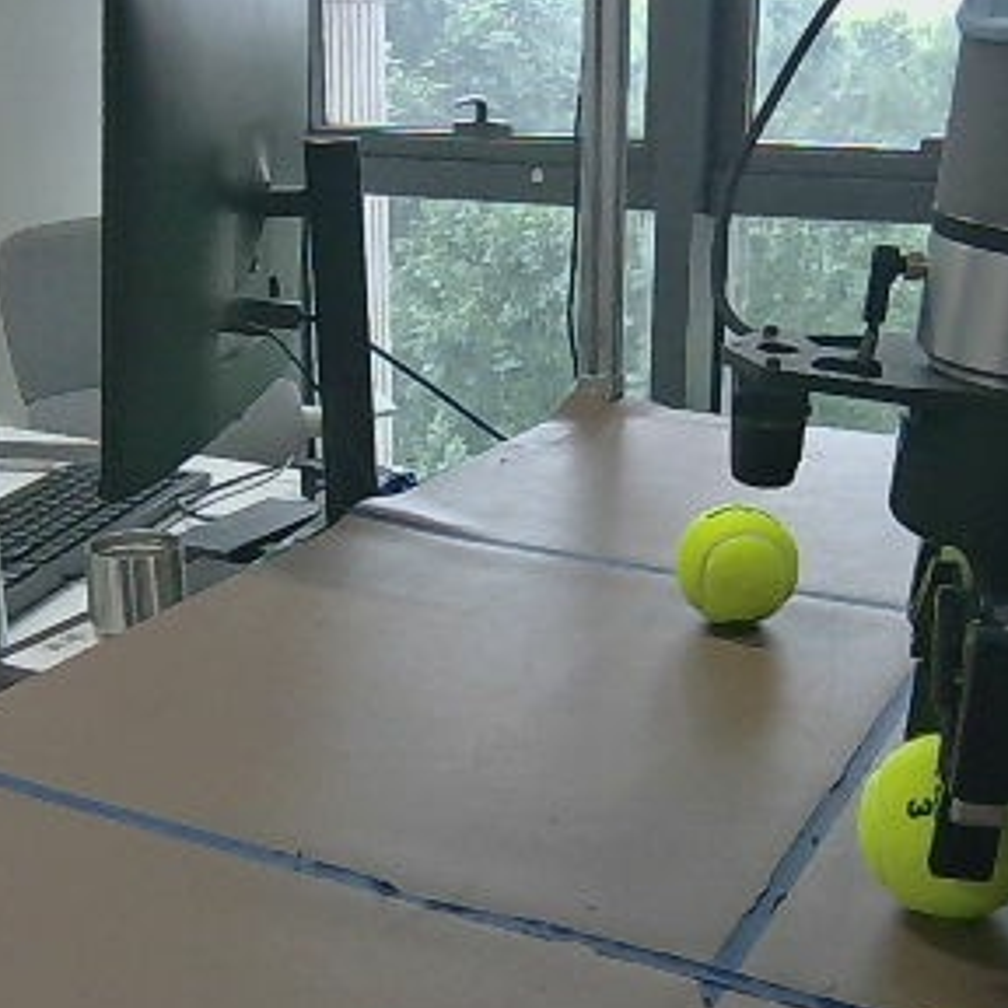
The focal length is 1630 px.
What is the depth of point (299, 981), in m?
0.569
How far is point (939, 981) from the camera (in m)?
0.570
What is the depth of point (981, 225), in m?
0.513
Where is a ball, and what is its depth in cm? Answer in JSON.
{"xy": [740, 551], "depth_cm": 87.0}
